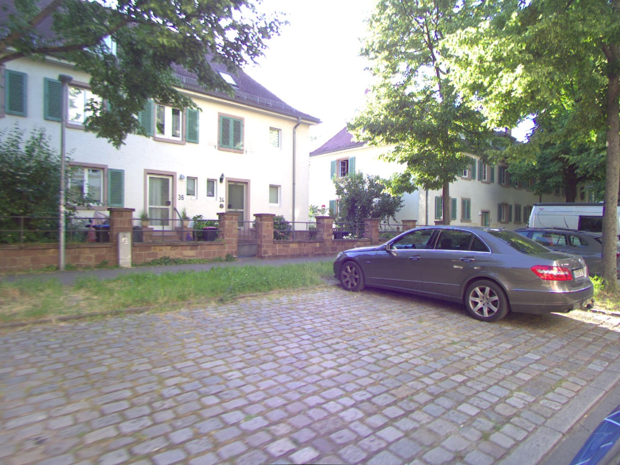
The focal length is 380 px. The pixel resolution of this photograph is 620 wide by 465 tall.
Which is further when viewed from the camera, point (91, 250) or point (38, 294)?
point (91, 250)

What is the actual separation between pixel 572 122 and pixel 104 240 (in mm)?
12258

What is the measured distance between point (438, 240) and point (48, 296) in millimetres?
6507

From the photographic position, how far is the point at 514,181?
30595 millimetres

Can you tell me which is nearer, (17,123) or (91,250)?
(91,250)

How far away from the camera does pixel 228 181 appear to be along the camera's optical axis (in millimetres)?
17332

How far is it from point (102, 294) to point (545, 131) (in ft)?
31.6

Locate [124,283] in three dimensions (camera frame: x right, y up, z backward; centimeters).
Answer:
(-365, -97, -757)

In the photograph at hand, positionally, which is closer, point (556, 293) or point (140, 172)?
point (556, 293)

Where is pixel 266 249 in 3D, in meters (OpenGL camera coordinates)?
(-1.55, -0.58, -13.73)

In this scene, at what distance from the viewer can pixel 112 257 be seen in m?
10.5

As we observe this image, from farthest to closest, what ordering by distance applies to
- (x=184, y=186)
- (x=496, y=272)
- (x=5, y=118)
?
1. (x=184, y=186)
2. (x=5, y=118)
3. (x=496, y=272)

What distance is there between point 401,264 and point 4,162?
9718 mm

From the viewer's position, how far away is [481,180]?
1072 inches

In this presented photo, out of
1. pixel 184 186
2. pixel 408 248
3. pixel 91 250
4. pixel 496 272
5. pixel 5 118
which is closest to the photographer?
pixel 496 272

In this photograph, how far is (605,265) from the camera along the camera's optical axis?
8226mm

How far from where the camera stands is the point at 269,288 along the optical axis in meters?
7.75

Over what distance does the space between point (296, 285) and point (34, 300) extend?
180 inches

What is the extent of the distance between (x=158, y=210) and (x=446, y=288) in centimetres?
1233

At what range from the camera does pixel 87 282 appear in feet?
24.3

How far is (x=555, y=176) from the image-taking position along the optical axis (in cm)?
2289

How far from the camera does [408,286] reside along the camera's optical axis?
721 centimetres

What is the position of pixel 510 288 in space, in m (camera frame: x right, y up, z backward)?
(3.02, -0.82, -5.83)
